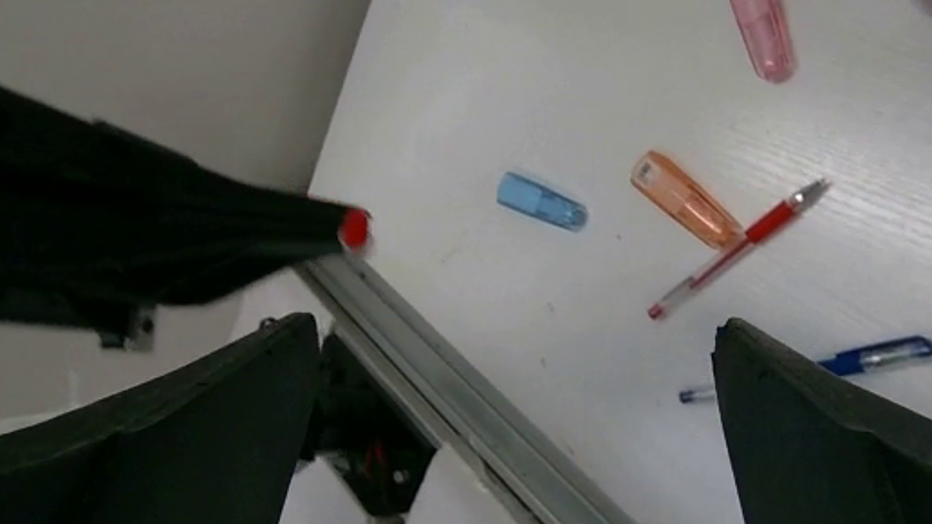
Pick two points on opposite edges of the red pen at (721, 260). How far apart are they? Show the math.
Physical size ≈ 13.5 cm
Opposite edges: (651, 315), (826, 180)
Apparent size = √((826 − 651)² + (315 − 180)²) = 221 px
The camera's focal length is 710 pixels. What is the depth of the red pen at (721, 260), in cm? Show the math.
Distance = focal length × physical size ÷ apparent size = 710 × 13.5 ÷ 221 = 43.4 cm
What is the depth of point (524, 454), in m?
0.531
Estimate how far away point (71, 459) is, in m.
0.075
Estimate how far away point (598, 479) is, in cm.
48.2
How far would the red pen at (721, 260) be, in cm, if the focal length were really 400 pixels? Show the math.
Distance = focal length × physical size ÷ apparent size = 400 × 13.5 ÷ 221 = 24.4 cm
